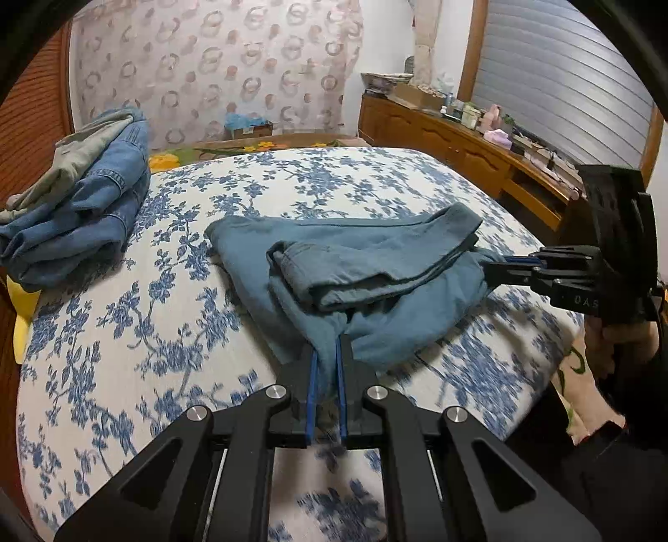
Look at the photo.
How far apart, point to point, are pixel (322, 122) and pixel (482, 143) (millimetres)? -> 1328 mm
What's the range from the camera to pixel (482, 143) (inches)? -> 42.9 in
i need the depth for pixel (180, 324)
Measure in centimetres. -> 16.0 cm
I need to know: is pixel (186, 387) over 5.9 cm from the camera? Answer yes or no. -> yes
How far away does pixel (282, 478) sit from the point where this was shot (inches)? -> 4.1 in
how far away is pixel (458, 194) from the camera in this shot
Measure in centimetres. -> 36.7 cm
